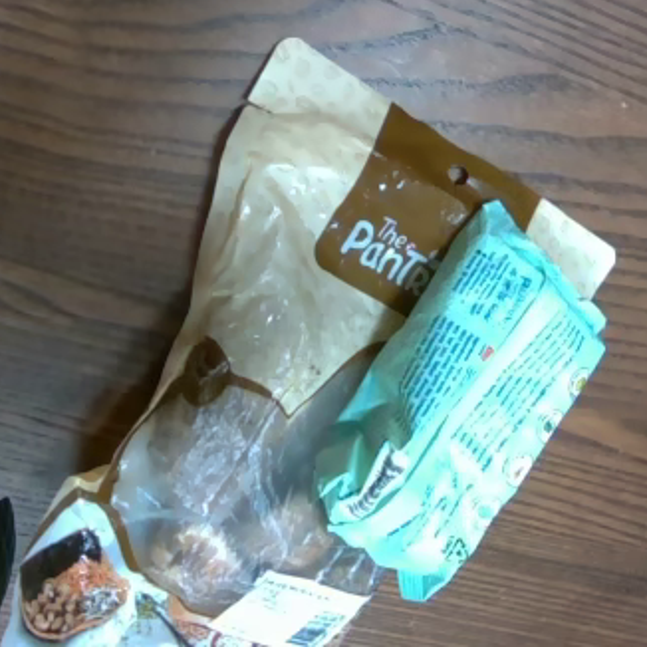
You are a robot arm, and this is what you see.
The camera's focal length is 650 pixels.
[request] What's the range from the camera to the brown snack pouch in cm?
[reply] Around 21.4 centimetres.
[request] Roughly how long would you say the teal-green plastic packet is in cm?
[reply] Around 11.7 centimetres.
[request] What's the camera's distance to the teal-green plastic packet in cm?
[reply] Around 21.5 centimetres.
